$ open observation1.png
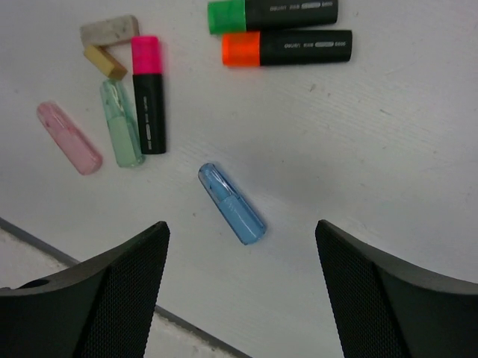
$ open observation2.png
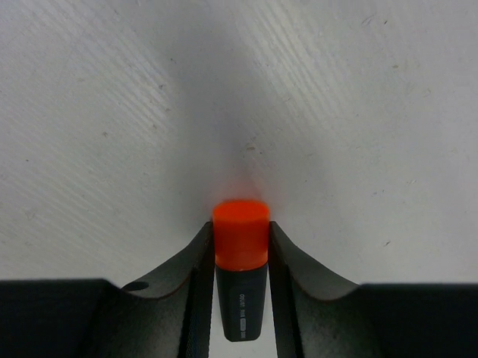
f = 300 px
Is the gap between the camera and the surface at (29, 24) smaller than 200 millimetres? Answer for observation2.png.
Yes

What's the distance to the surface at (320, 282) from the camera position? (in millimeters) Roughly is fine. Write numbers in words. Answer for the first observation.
Two hundred seventy-six millimetres

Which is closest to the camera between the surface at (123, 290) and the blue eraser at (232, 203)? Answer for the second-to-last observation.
The surface at (123, 290)

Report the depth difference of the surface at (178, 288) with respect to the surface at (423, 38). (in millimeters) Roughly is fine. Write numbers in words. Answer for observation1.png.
Eighty-one millimetres

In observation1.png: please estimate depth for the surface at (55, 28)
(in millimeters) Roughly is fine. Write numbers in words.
Two hundred eighty-four millimetres

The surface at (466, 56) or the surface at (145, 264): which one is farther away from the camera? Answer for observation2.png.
The surface at (145, 264)

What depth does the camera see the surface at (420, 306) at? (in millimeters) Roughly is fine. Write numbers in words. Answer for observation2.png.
Thirty-two millimetres

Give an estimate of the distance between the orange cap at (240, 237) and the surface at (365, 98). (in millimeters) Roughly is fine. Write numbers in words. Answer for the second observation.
Seventy-eight millimetres

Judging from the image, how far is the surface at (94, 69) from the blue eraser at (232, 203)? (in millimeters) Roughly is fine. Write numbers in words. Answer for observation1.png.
One hundred eighty-nine millimetres

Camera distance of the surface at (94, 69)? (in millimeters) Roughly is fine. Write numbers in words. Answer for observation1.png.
Two hundred eighty-four millimetres

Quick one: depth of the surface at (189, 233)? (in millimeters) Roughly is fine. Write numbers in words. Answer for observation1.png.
Two hundred ninety-four millimetres

